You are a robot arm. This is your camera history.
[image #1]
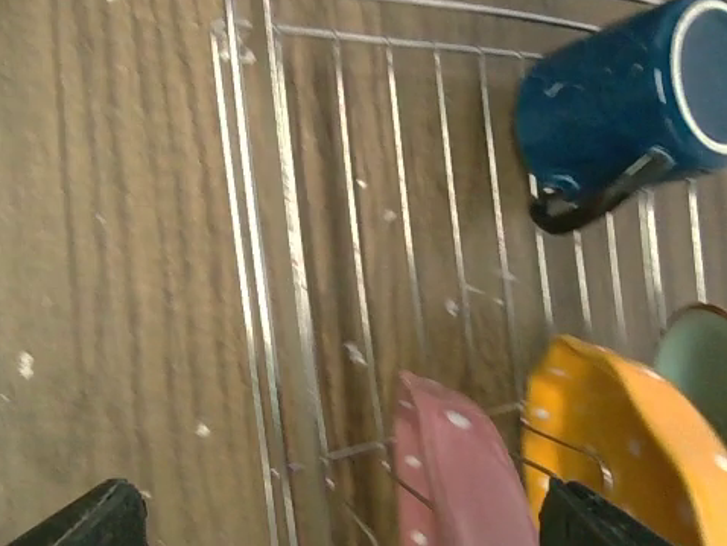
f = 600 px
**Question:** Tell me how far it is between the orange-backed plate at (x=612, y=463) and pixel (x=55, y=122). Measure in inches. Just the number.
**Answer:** 10.8

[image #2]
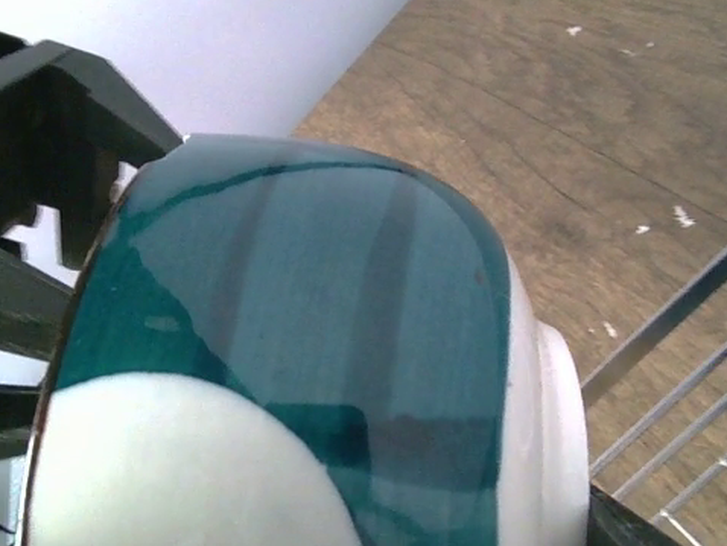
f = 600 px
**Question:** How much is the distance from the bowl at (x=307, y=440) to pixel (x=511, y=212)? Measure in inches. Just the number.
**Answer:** 13.9

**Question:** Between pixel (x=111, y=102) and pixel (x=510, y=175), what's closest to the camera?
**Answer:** pixel (x=111, y=102)

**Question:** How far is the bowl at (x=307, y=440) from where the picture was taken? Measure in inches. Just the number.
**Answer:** 2.3

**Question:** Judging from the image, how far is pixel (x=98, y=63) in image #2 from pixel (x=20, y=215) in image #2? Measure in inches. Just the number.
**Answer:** 1.9

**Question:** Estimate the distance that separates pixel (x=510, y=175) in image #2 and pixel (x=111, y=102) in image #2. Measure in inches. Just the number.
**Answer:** 11.9

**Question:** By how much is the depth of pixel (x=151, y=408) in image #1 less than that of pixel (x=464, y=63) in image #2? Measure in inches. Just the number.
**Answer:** 9.7

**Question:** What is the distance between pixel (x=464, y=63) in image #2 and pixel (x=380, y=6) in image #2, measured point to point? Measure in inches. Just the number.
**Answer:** 8.2

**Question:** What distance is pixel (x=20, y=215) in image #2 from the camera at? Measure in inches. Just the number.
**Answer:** 6.6

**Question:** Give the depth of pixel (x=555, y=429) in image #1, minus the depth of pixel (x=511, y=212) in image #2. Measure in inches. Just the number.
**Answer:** -4.1

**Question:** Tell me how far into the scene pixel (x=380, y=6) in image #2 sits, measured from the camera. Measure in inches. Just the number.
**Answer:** 25.9

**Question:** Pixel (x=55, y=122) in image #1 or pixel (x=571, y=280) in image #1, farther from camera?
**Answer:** pixel (x=571, y=280) in image #1

